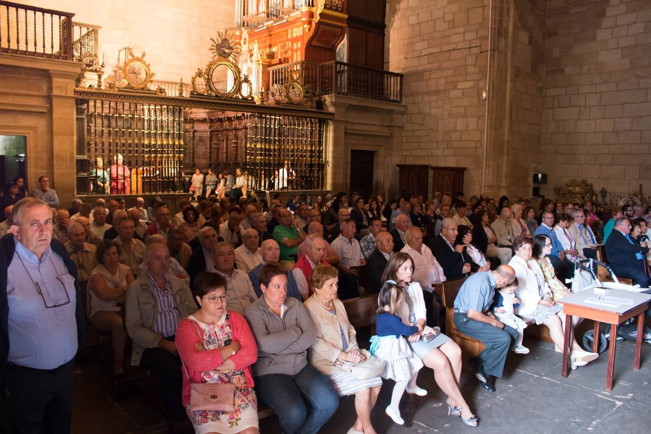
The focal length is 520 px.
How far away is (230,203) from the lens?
8.45 meters

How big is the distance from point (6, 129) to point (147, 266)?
6.51m

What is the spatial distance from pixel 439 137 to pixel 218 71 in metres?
7.74

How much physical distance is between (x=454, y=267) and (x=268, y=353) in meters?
2.86

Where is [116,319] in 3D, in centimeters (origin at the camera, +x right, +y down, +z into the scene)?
(-153, 76, 380)

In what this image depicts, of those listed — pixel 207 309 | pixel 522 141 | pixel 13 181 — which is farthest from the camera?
pixel 522 141

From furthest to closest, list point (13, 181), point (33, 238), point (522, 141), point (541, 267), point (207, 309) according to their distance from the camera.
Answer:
point (522, 141) > point (13, 181) > point (541, 267) > point (207, 309) > point (33, 238)

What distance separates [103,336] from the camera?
386 cm

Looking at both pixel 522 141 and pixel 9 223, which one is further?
pixel 522 141

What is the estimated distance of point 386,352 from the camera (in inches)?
137

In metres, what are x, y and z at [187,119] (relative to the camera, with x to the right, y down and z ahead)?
(-3.97, -2.82, 14.93)

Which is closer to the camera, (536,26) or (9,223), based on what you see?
(9,223)

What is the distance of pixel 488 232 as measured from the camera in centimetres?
741

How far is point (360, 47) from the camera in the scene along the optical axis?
14.2 m

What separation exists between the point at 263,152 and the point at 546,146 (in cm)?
697

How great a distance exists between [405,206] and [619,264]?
350 centimetres

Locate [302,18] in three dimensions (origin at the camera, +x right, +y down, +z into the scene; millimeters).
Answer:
(-600, -5207, 13547)

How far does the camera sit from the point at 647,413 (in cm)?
363

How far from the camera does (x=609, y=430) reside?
3379 mm

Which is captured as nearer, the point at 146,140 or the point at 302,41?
the point at 146,140

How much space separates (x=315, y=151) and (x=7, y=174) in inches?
263

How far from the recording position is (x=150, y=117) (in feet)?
33.4

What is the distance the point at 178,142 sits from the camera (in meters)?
10.5
